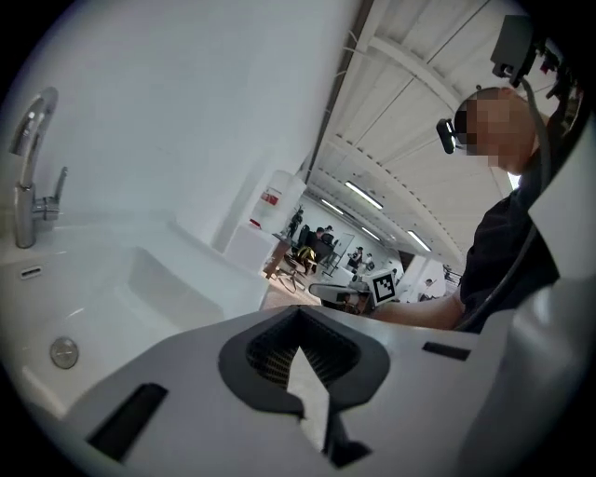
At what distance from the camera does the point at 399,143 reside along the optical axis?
1702 millimetres

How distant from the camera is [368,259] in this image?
19.637ft

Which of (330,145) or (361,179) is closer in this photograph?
(330,145)

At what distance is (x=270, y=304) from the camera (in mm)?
1378

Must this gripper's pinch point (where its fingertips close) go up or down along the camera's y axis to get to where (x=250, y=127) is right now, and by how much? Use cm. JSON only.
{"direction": "up", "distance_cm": 67.1}

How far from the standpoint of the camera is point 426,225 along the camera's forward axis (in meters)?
3.292

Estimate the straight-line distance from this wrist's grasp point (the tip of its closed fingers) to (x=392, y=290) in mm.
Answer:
259

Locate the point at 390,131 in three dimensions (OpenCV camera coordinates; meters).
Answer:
(1.395, -1.615, 1.598)

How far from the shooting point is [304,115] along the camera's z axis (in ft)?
3.941

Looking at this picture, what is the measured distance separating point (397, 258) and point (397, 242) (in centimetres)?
86.6

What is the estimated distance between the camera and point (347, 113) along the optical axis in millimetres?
1736

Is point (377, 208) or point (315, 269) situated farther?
point (377, 208)

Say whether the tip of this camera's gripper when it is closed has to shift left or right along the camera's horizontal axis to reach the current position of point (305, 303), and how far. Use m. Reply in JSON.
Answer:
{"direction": "right", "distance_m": 0.120}

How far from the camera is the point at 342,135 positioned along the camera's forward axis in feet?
7.682

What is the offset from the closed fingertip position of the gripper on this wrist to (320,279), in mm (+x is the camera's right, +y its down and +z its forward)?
(694, 1240, 4198)

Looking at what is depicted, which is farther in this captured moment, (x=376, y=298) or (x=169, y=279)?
(x=169, y=279)

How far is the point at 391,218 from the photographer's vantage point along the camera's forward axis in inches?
180.37

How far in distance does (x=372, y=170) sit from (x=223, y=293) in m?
3.199

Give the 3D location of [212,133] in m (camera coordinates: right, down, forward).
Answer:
(-0.358, -0.437, 0.452)

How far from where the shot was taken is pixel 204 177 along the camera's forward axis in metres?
0.574

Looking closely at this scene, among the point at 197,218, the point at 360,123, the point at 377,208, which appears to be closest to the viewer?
the point at 197,218

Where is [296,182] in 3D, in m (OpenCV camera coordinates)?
(-0.014, -0.396, 0.952)

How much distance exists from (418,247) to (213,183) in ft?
23.556

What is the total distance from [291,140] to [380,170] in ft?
7.121

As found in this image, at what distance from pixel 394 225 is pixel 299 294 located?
4677 millimetres

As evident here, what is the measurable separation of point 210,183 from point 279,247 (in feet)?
4.705

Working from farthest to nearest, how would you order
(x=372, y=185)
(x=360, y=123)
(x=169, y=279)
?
(x=372, y=185) → (x=360, y=123) → (x=169, y=279)
